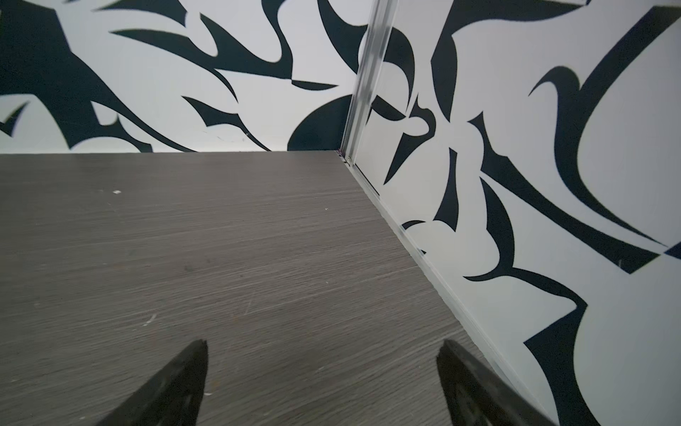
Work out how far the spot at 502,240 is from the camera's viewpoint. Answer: 306 mm.
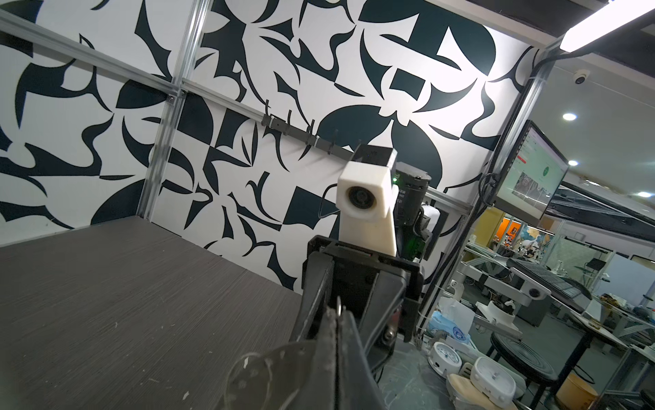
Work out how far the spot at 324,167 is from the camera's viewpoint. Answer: 756 mm.
